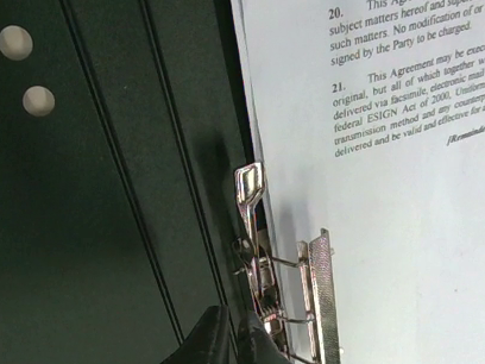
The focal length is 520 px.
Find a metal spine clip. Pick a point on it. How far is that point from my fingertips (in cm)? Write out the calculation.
Where the fingertips would meet: pixel (229, 324), depth ≈ 14.9 cm
Metal spine clip: pixel (314, 263), depth ≈ 17.0 cm
Ahead = object depth - fingertip depth = 17.0 - 14.9 = 2.1 cm
Right of the fingertips ≈ 2.8 cm
Down from the fingertips ≈ -1.7 cm
Distance = sqrt(ahead^2 + right^2 + down^2) = sqrt(2.1^2 + 2.8^2 + (-1.7)^2) = 3.9 cm
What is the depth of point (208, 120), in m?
0.157
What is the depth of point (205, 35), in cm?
14.5
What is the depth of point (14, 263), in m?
0.152
